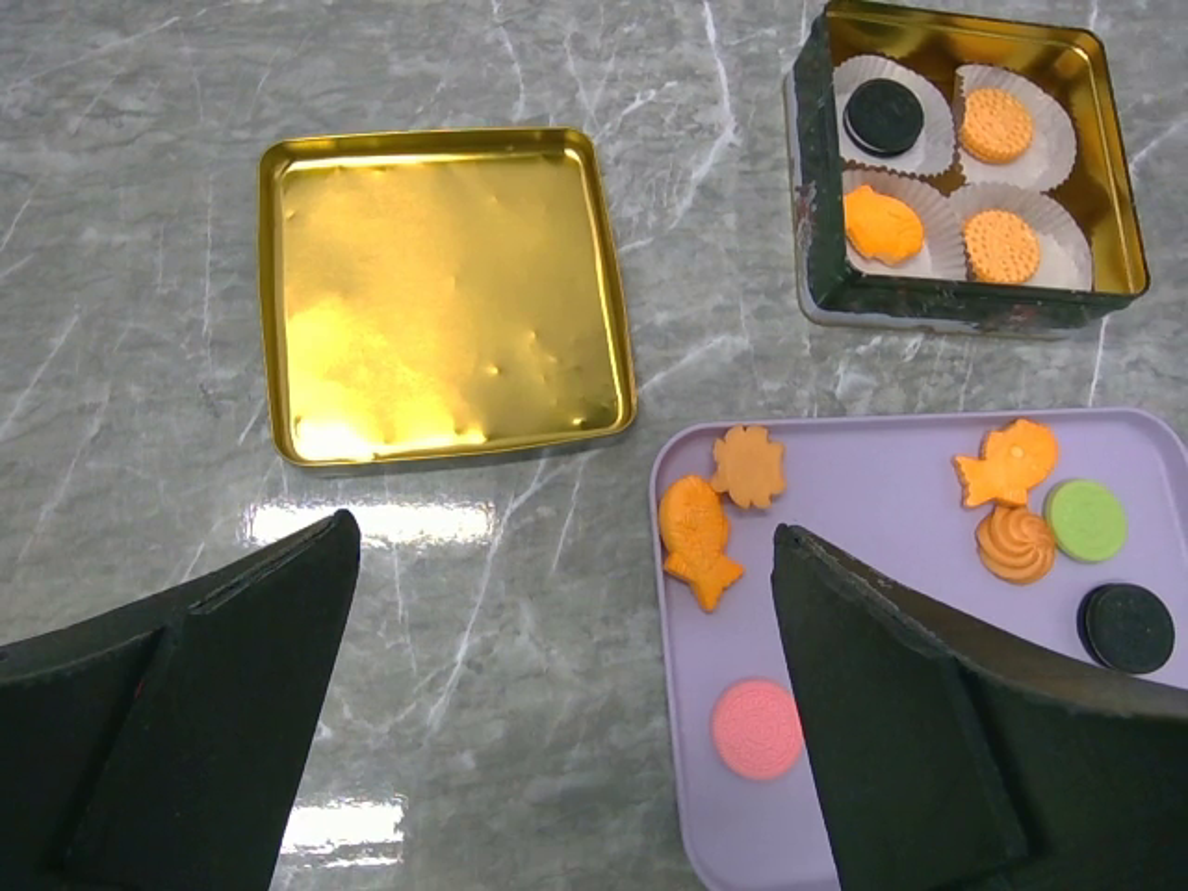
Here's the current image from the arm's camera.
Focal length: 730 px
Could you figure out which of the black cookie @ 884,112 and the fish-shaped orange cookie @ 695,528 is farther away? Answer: The black cookie.
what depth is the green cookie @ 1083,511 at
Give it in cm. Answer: Approx. 38.3 centimeters.
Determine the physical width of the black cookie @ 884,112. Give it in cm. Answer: Approx. 4.7 centimeters.
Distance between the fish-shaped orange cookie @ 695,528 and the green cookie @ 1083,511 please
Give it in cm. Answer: Approx. 21.7 centimeters.
